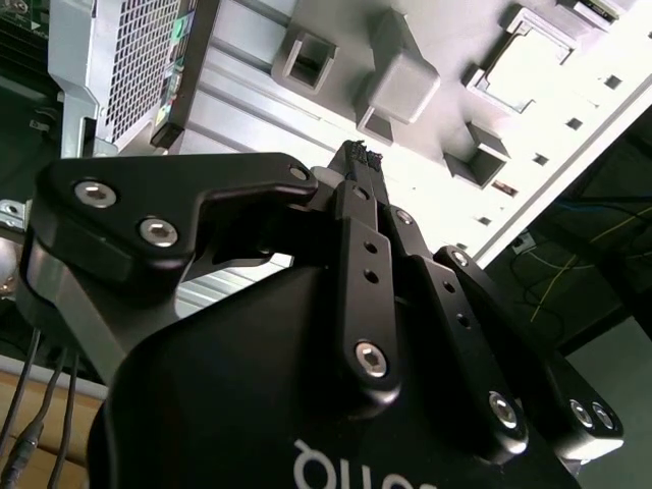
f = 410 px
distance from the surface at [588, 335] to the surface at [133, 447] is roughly 81.0 in
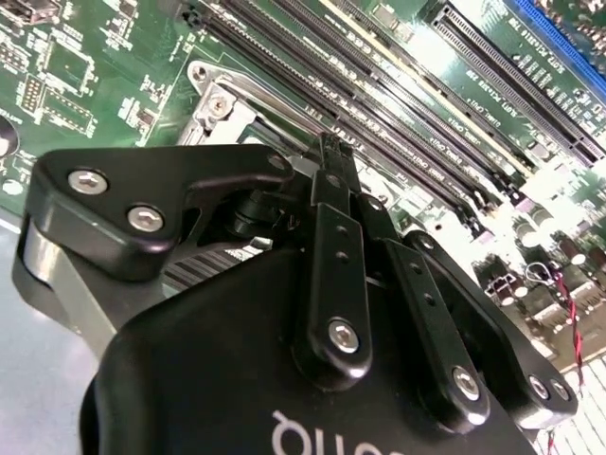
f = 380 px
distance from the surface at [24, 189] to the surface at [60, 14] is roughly 3.5 in
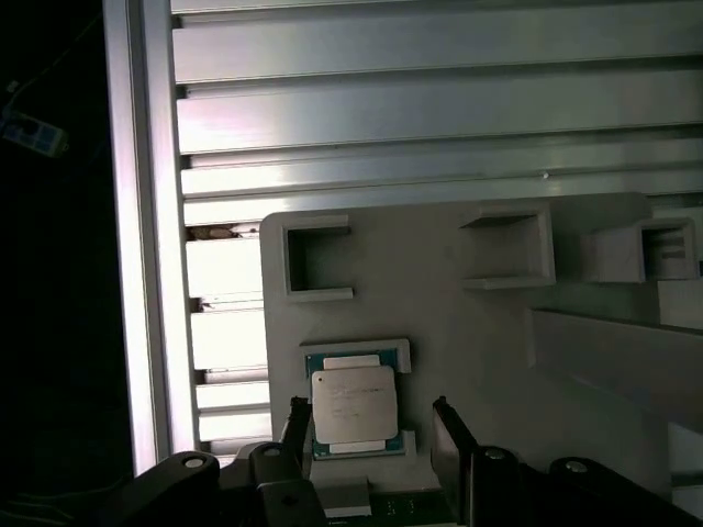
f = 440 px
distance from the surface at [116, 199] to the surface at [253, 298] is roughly 3.7 in
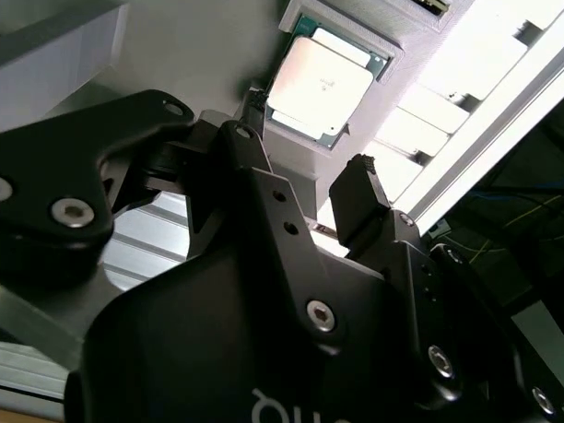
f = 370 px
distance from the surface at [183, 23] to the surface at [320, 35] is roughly 2.6 in
